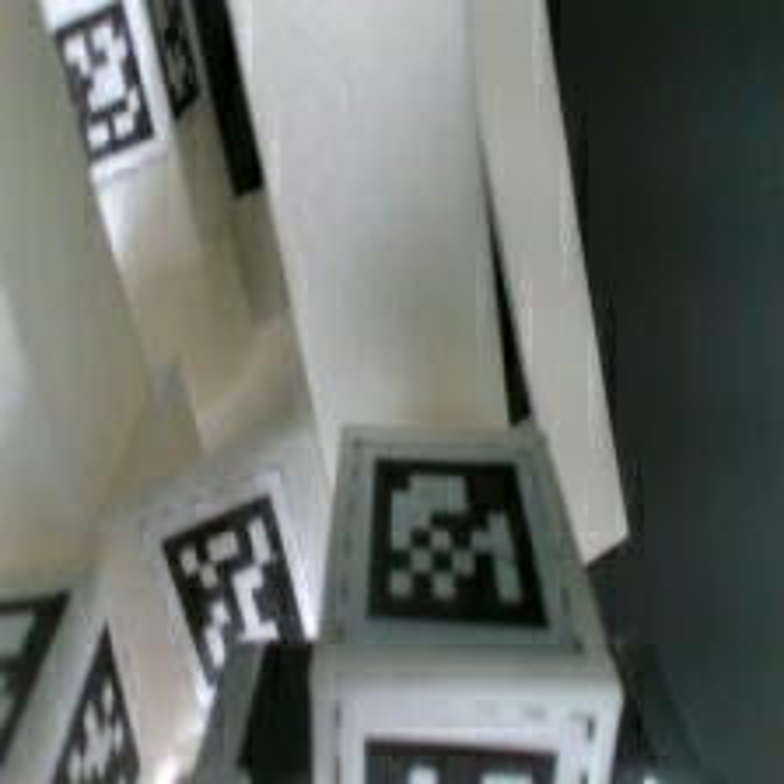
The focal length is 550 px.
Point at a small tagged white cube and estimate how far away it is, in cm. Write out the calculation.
Location: (463, 642)
Edges: (327, 605), (593, 605)
Span in pixels = 593 − 327 = 266 px
Actual span ≈ 3.1 cm
Depth = focal length × actual span / span in pixels = 550 × 3.1 / 266 = 6.4 cm
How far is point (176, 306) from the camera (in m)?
0.16
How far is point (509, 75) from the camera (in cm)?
14.5
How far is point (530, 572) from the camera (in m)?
0.07
